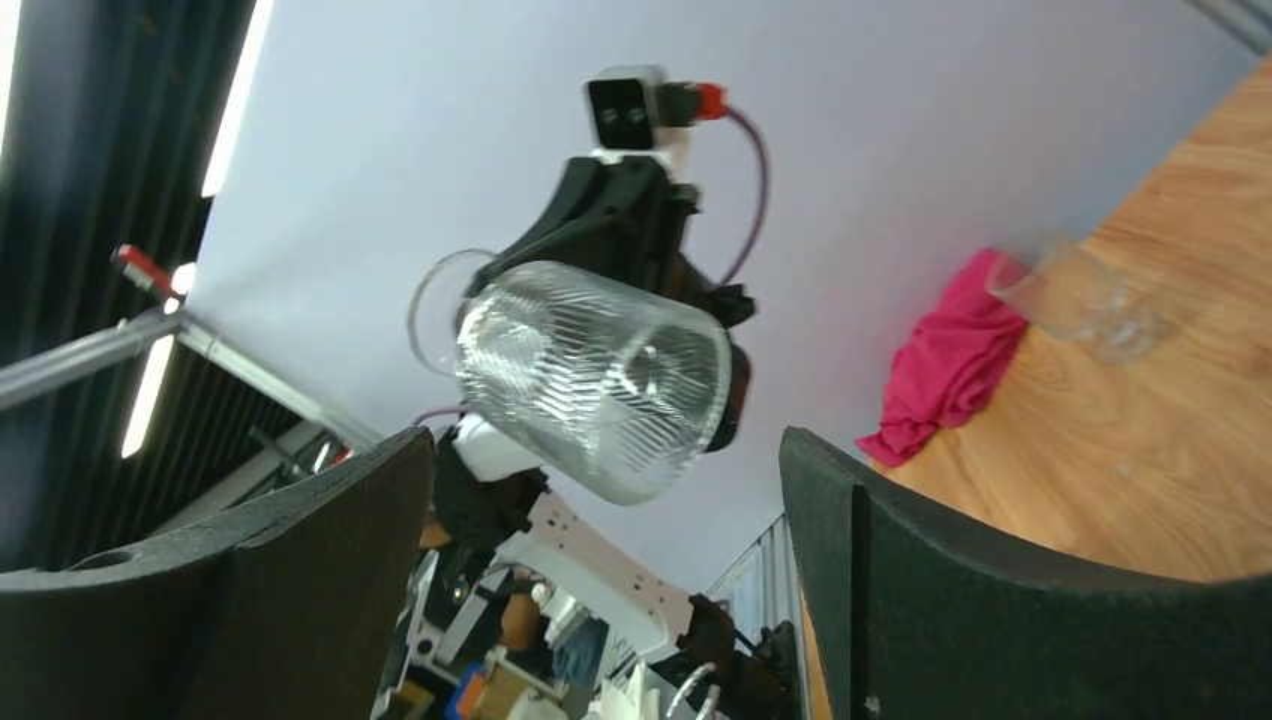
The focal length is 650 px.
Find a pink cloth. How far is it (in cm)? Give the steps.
Position in the image: (951, 360)
Opposite edges: (910, 338), (990, 394)
Size in pixels = sqrt((990 - 910)^2 + (394 - 338)^2) = 98 px
Real size ≈ 11.1 cm
Depth = focal length * real size / size in pixels = 650 * 11.1 / 98 = 73.6 cm
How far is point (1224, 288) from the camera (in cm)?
47.8
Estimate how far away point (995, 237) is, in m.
0.743
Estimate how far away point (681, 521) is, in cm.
97.5
